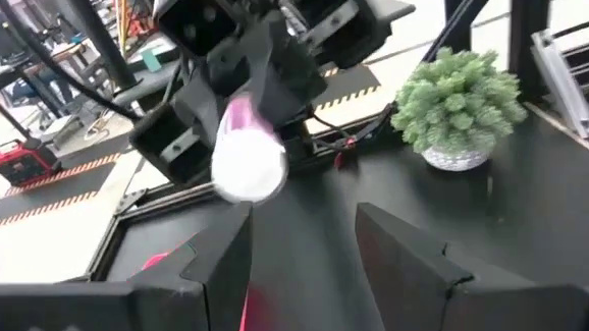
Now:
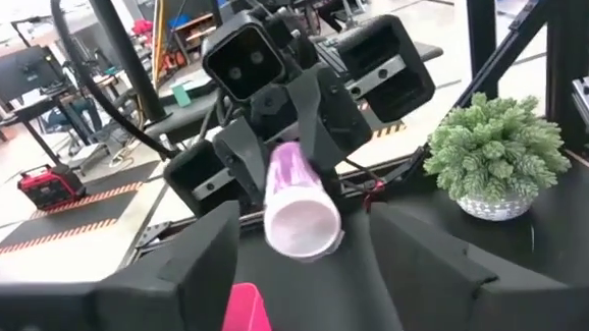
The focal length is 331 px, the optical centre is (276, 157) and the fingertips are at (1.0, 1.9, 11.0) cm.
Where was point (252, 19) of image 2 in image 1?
out of view
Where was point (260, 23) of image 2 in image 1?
out of view
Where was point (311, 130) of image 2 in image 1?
[261, 81]
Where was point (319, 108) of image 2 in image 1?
[271, 59]
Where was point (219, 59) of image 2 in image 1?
[172, 17]
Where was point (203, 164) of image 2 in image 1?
[167, 127]
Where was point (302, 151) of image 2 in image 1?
[252, 101]
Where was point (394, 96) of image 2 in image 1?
[348, 45]
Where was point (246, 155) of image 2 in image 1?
[203, 113]
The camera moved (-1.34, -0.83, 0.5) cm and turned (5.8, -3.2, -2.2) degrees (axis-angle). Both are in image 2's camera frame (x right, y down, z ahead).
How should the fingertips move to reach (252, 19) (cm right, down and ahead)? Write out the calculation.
Match in image 1: out of view, so can't triangulate
Estimated depth: about 21.7 cm
Right of the camera = (x - centre x) * depth / focal length = (252 - 276) * 21.7 / 331 = -1.6 cm
Down from the camera = (y - centre y) * depth / focal length = (19 - 157) * 21.7 / 331 = -9.0 cm
Offset = (right, down, depth) - fingertips = (-1.6, -9.0, 21.7) - (1.0, 1.9, 11.0) = (-2.6, -10.9, 10.7) cm
Between the fingers? no
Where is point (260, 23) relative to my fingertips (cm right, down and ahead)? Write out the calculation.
Match in image 1: out of view, so can't triangulate
Estimated depth: about 21.9 cm
Right of the camera = (x - centre x) * depth / focal length = (260 - 276) * 21.9 / 331 = -1.1 cm
Down from the camera = (y - centre y) * depth / focal length = (23 - 157) * 21.9 / 331 = -8.9 cm
Offset = (right, down, depth) - fingertips = (-1.1, -8.9, 21.9) - (1.0, 1.9, 11.0) = (-2.1, -10.8, 10.9) cm
Between the fingers? no
